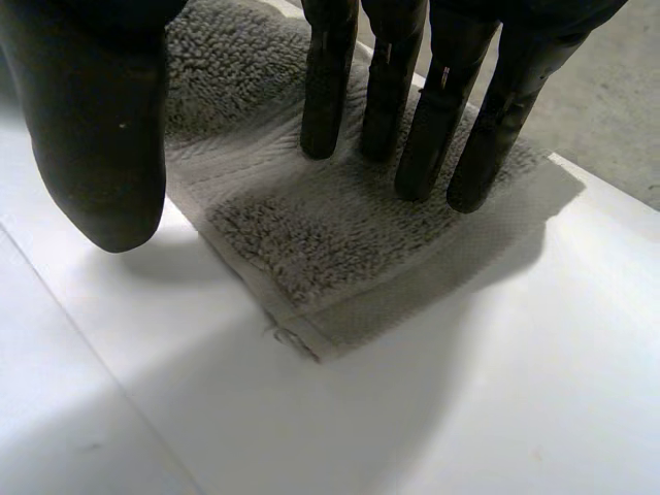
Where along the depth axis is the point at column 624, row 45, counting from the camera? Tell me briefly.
44 centimeters.
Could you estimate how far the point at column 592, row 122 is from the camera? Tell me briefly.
47 centimeters from the camera.
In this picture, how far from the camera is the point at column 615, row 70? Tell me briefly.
45 centimeters.
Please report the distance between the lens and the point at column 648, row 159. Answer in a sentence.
It's about 45 centimeters away.
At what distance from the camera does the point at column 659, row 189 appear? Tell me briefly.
Around 45 centimeters.
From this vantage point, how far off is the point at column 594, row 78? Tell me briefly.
Around 46 centimeters.
